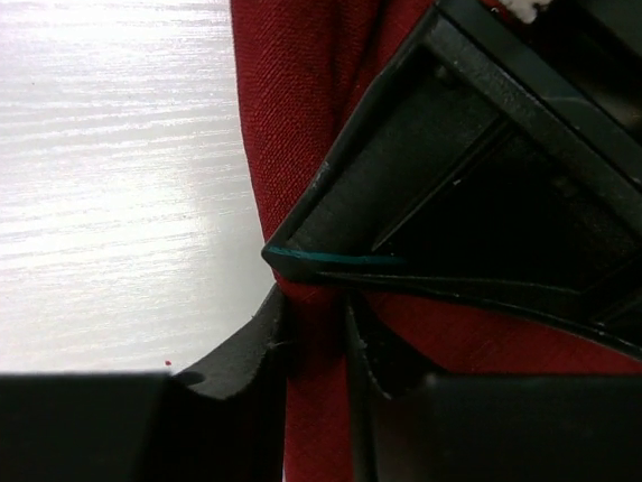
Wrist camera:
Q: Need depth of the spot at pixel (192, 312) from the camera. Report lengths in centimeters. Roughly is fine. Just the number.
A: 15
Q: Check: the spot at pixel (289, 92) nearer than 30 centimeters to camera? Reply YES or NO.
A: YES
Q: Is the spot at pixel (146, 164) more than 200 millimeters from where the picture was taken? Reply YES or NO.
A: NO
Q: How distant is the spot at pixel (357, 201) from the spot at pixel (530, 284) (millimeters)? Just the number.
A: 42
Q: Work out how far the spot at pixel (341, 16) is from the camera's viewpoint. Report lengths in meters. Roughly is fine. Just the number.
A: 0.12
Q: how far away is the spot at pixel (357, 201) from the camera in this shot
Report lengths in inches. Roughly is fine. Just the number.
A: 4
